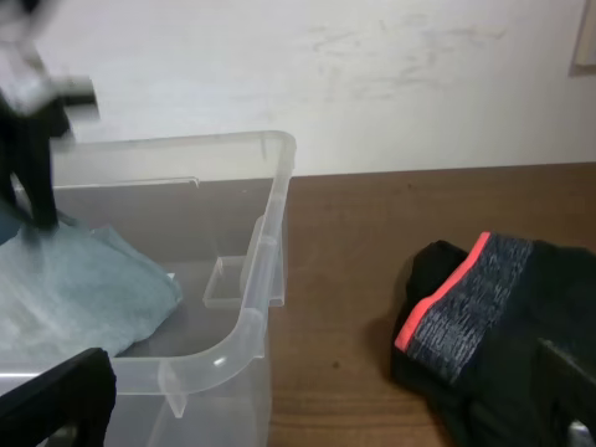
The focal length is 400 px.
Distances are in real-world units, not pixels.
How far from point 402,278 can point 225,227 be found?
0.606 ft

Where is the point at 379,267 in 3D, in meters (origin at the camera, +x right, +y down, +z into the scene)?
(0.084, 0.045, 0.412)

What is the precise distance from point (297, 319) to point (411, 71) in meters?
0.39

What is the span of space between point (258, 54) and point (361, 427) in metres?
0.47

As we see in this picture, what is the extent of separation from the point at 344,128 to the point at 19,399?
570 mm

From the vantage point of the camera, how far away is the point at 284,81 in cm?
56.6

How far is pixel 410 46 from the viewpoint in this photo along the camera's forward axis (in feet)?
1.76

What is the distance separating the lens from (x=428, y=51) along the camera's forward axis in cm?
53.9

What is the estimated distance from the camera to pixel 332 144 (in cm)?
60.9

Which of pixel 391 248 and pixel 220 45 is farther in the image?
pixel 220 45

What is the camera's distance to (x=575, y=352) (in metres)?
0.26

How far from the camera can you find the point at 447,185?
567 mm

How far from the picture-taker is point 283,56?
21.64 inches

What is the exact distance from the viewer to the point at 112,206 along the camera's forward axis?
403 mm

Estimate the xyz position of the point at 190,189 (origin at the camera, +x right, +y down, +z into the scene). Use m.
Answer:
(-0.103, -0.033, 0.389)

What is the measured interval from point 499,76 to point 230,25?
0.38 metres

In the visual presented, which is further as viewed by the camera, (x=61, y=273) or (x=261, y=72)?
(x=261, y=72)

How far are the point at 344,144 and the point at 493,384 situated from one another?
435 mm

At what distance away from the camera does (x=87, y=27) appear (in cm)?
54.2

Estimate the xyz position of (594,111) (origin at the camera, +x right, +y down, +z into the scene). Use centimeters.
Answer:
(42.6, -16.2, 56.7)

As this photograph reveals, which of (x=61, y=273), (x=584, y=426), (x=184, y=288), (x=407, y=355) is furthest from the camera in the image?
(x=184, y=288)

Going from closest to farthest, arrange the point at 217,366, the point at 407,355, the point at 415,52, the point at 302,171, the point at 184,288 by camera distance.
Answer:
the point at 217,366 < the point at 407,355 < the point at 184,288 < the point at 415,52 < the point at 302,171

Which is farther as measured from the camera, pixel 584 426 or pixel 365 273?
pixel 365 273
